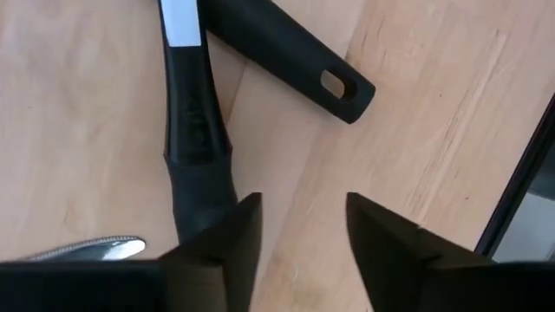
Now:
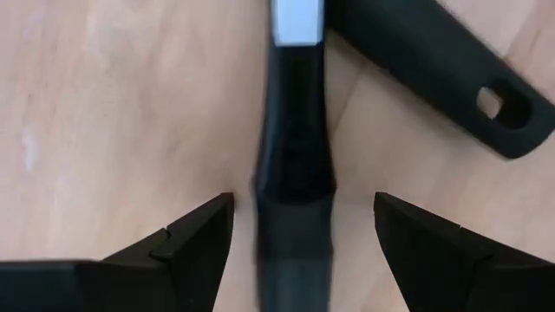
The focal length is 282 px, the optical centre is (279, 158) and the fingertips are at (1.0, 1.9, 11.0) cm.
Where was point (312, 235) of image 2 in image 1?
[213, 189]
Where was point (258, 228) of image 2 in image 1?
[173, 190]
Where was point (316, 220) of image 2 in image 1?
[215, 177]
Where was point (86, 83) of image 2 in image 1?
[9, 81]
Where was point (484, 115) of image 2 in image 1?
[327, 91]
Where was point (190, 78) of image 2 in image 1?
[105, 74]
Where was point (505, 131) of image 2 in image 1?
[342, 102]
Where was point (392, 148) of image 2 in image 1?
[275, 123]
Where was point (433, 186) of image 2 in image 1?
[308, 149]
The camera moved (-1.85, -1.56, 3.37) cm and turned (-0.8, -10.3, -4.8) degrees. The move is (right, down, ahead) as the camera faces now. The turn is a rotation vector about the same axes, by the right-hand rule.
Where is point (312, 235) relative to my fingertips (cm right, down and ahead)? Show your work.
Match in image 1: (213, 189)
Lens distortion: small
Corrected for the turn = (213, 189) rotated by (0.8, 10.3, 4.8) degrees = (263, 181)
Parallax in y = 181 - 235 = -54 px
Pixels from centre = 181 - 158 = 23 px
Depth = (focal length · move down - pixels from centre · move ahead) / parallax = (282 · (-1.56) - 23 · 3.37) / (-54) = (-439.92 - 77.51) / (-54) = -517.43 / (-54) = 9.6 cm
Right of the camera = (x - centre x) · depth / focal length = (312 - 279) · 9.6 / 282 = 1.1 cm
Down from the camera = (y - centre y) · depth / focal length = (235 - 158) · 9.6 / 282 = 2.6 cm
Offset = (right, down, depth) - fingertips = (1.1, 2.6, 9.6) - (1.0, 1.9, 11.0) = (0.1, 0.7, -1.4) cm
Between the fingers? yes
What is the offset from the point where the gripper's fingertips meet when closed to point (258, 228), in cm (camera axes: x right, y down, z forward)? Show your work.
Match in image 1: (173, 190)
Lens distortion: small
Corrected for the turn = (173, 190) rotated by (0.8, 10.3, 4.8) degrees = (226, 178)
Parallax in y = 178 - 228 = -50 px
Pixels from centre = 178 - 158 = 20 px
Depth = (focal length · move down - pixels from centre · move ahead) / parallax = (282 · (-1.56) - 20 · 3.37) / (-50) = (-439.92 - 67.4) / (-50) = -507.32 / (-50) = 10.1 cm
Right of the camera = (x - centre x) · depth / focal length = (258 - 279) · 10.1 / 282 = -0.8 cm
Down from the camera = (y - centre y) · depth / focal length = (228 - 158) · 10.1 / 282 = 2.5 cm
Offset = (right, down, depth) - fingertips = (-0.8, 2.5, 10.1) - (1.0, 1.9, 11.0) = (-1.8, 0.6, -0.9) cm
Between the fingers? yes
